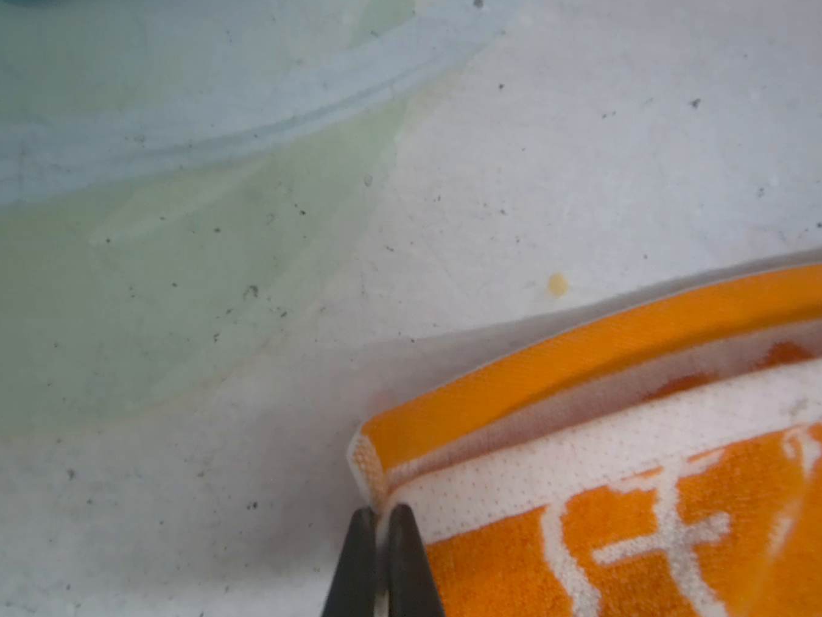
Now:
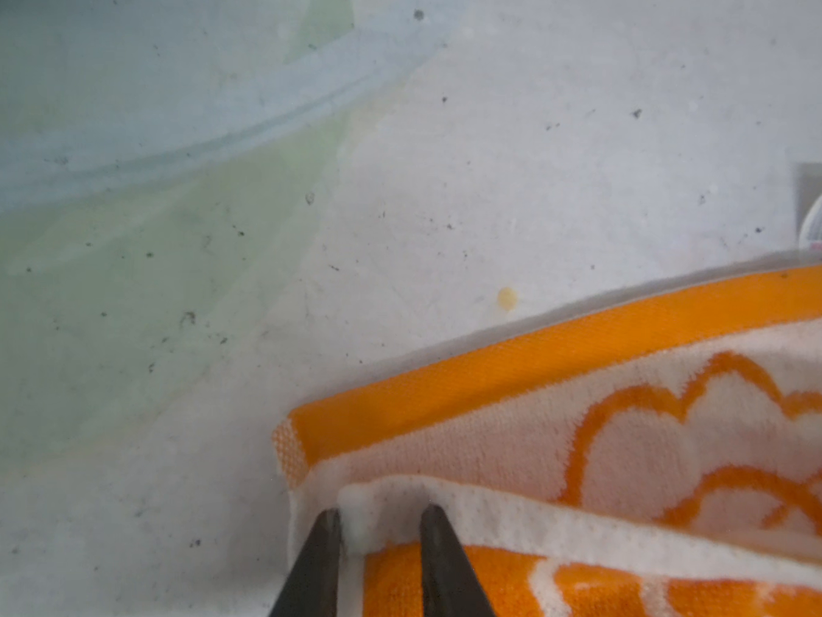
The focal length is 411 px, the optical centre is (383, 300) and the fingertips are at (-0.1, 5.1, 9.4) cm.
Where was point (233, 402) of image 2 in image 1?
[291, 373]
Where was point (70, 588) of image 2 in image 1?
[137, 540]
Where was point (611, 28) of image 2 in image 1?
[672, 18]
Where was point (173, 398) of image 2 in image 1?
[235, 366]
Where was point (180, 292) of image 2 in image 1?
[244, 267]
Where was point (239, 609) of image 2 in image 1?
[291, 571]
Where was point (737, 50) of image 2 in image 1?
[803, 41]
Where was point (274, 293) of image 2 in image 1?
[332, 270]
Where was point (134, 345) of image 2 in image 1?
[201, 315]
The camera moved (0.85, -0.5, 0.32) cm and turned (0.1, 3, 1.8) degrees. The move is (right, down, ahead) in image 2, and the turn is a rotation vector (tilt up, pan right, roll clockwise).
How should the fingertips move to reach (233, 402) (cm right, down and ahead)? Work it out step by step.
In image 1: (291, 373)
Lens distortion: small
Without the rotation = (291, 373) rotated by (-0.1, -3, -1.8) degrees = (270, 378)
Shift in x = 270 − 233 = 37 px
Pixels from centre = 270 − 383 = -113 px
Depth = (focal length × move right − pixels from centre × move ahead) ÷ shift = (411 × 0.85 − (-113) × 0.32) ÷ 37 = (349.35 − (-36.16)) ÷ 37 = 385.51 ÷ 37 = 10.4 cm
Right of the camera ≈ -3.8 cm
Down from the camera ≈ 2.4 cm
From the fingertips = (right, down, depth) − fingertips = (-3.8, 2.4, 10.4) − (-0.1, 5.1, 9.4) = (-3.7, -2.7, 1.0) cm
Would the fingertips close on that exact spot? no
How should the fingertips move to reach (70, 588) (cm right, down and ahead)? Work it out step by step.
In image 1: (137, 540)
Lens distortion: small
Without the rotation = (137, 540) rotated by (-0.1, -3, -1.8) degrees = (115, 557)
Shift in x = 115 − 70 = 45 px
Pixels from centre = 115 − 383 = -268 px
Depth = (focal length × move right − pixels from centre × move ahead) ÷ shift = (411 × 0.85 − (-268) × 0.32) ÷ 45 = (349.35 − (-85.76)) ÷ 45 = 435.11 ÷ 45 = 9.7 cm
Right of the camera ≈ -7.4 cm
Down from the camera ≈ 6.4 cm
From the fingertips = (right, down, depth) − fingertips = (-7.4, 6.4, 9.7) − (-0.1, 5.1, 9.4) = (-7.3, 1.3, 0.3) cm
Would the fingertips close on that exact spot? no
